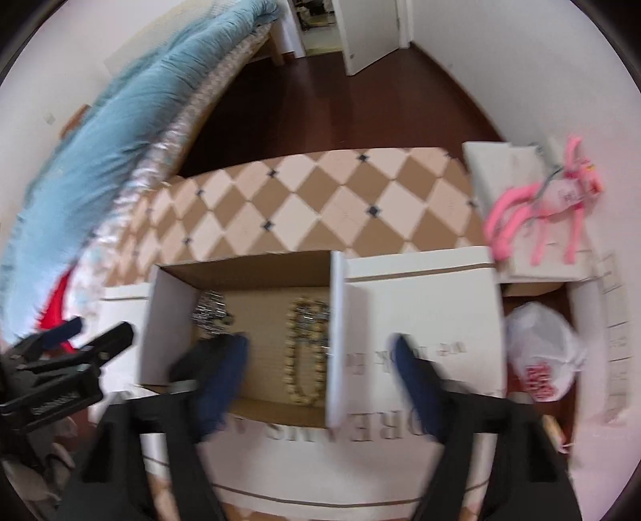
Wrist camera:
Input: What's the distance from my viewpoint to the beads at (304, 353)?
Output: 8.5 inches
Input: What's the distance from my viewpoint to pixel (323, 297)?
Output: 9.1 inches
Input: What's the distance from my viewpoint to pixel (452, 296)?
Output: 8.2 inches
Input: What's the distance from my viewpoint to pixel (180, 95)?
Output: 17.9 inches
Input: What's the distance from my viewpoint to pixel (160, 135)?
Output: 17.8 inches
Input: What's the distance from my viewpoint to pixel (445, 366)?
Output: 7.4 inches
